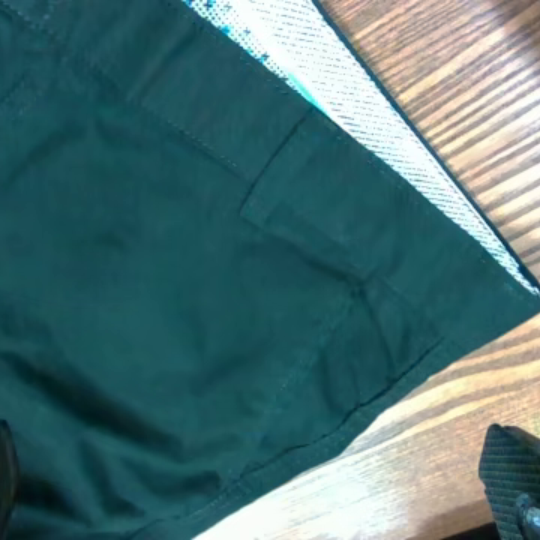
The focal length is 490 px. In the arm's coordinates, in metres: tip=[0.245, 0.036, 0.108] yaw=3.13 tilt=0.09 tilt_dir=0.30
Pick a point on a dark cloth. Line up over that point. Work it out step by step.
Dark cloth: at (111, 260)
Going straight down, the gripper lands at: (286, 226)
Error right in the picture ≈ -0.078 m
Error up in the picture ≈ -0.020 m
Picture right, in the arm's axes = (cos(yaw), sin(yaw)) = (cos(3.13), sin(3.13)) = (-1.000, 0.012)
Picture up, in the arm's axes = (-sin(yaw), cos(yaw)) = (-0.012, -1.000)
Move = error right × picture right + error up × picture up = -0.078 × (-1.000, 0.012) + (-0.020) × (-0.012, -1.000) = (0.078, 0.019) m
New position = tip + move = (0.245, 0.036) + (0.078, 0.019) = (0.323, 0.055) m
Distance to move = √(0.078² + 0.019²) = 0.080 m
Lined up before moving (within 0.02 m)? 0.080 ≥ 0.02, so no
